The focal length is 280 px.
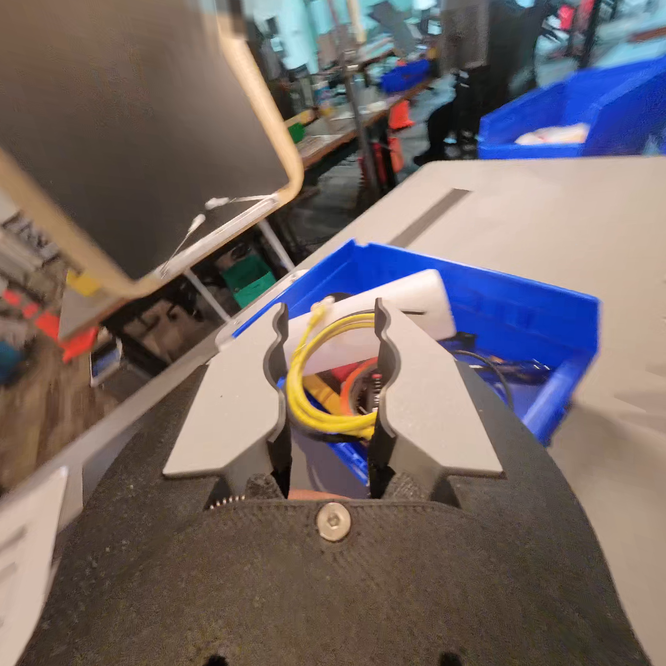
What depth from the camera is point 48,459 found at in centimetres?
188.8

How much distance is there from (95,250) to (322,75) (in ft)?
13.95

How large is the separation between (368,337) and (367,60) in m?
5.38

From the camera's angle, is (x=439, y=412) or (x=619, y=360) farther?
(x=619, y=360)

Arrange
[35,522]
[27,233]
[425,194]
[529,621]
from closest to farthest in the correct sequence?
[529,621]
[35,522]
[425,194]
[27,233]

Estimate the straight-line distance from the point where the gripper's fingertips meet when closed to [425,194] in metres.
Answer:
0.58

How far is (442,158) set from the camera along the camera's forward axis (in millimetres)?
2430

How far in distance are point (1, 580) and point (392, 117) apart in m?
4.70

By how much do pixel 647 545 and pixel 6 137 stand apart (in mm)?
684

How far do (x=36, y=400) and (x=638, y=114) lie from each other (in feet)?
12.69

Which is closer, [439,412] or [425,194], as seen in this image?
[439,412]

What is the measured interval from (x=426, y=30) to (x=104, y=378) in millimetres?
4017

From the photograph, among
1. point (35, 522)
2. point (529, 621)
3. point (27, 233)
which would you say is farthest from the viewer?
point (27, 233)

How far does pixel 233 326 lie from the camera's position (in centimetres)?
52.5

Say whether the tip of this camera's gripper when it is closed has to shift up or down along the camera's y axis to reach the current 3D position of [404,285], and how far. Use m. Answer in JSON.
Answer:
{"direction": "up", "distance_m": 0.031}

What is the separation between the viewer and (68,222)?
1.126 ft

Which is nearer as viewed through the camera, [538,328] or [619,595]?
[619,595]

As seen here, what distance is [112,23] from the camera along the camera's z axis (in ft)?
1.08

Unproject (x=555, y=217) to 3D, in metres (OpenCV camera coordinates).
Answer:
(0.339, -0.175, 0.424)

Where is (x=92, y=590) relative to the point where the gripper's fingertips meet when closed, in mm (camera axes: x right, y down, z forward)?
(-39, 58, -107)

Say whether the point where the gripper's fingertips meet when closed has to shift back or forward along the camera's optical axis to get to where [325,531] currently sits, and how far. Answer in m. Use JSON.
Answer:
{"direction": "back", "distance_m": 0.101}

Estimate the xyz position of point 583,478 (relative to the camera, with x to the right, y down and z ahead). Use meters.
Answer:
(0.198, 0.116, 0.221)

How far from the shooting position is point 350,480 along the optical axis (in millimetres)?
281

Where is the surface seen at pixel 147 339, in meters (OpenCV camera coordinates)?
(-1.630, 0.053, 2.452)

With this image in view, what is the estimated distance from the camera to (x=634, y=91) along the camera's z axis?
48.2cm

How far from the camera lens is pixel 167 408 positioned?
0.253 ft

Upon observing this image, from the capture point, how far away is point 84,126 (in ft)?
1.09
